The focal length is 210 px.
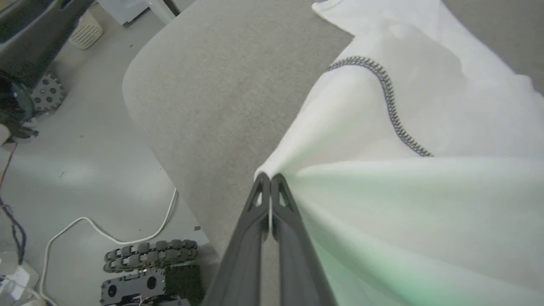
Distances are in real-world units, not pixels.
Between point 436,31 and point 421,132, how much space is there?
0.414ft

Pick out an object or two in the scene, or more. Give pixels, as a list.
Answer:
- white cord [100, 231]
- garment [383, 191]

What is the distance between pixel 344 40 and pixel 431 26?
0.09 meters

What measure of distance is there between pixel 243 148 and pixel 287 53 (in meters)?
0.14

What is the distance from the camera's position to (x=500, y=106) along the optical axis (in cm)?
17.0

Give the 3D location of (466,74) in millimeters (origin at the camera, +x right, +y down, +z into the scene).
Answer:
(180, -88, 188)

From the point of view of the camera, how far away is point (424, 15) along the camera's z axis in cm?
22.5

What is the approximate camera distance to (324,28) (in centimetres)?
27.3

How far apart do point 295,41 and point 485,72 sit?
0.658 ft

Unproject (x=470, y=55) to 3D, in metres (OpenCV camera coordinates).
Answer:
(0.190, -0.109, 0.194)

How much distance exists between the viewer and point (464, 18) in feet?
0.69

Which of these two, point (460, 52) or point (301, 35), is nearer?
point (460, 52)

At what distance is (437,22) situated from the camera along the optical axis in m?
0.22

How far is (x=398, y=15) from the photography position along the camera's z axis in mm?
240

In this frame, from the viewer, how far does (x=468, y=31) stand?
0.20m

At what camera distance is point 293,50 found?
262 millimetres

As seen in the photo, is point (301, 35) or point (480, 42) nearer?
point (480, 42)
